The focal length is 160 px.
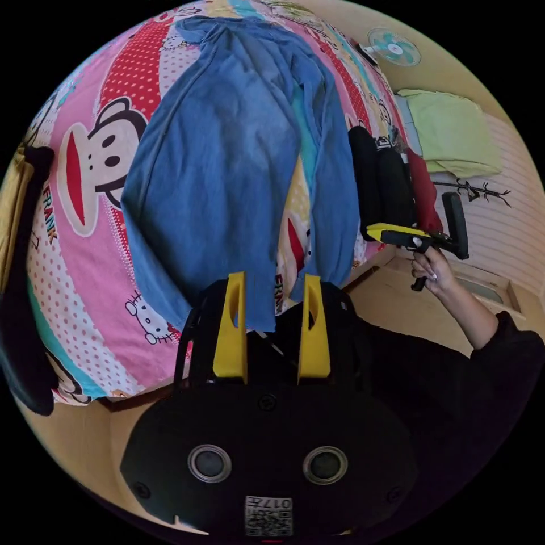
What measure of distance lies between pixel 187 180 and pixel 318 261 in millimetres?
288

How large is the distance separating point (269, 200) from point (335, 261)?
0.218m

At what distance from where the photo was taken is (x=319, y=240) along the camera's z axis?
32.9 cm

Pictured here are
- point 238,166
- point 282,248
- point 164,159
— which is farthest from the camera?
point 282,248

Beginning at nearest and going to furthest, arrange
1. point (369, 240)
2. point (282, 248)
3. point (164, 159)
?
1. point (164, 159)
2. point (282, 248)
3. point (369, 240)

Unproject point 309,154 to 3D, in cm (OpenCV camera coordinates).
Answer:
(7.2, -25.6, 26.7)

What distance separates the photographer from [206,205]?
0.199 metres

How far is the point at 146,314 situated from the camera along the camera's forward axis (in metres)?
0.187

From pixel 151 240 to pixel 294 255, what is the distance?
9.51 inches

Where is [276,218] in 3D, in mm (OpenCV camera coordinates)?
(4, -102, 260)

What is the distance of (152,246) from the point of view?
175 mm

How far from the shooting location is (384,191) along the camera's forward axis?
372mm

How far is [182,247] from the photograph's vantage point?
0.641 ft

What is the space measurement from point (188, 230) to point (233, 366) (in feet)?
0.639

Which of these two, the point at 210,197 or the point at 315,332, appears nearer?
the point at 315,332

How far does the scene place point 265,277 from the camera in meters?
0.267

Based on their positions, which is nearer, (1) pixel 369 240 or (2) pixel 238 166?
(2) pixel 238 166

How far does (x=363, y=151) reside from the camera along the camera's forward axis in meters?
0.301

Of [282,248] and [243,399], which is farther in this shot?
[282,248]

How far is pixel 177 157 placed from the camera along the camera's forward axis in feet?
0.514

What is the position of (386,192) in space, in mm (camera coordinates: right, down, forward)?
(346, -264, 376)

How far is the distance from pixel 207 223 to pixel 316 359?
213mm

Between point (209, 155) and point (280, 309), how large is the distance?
0.293 m
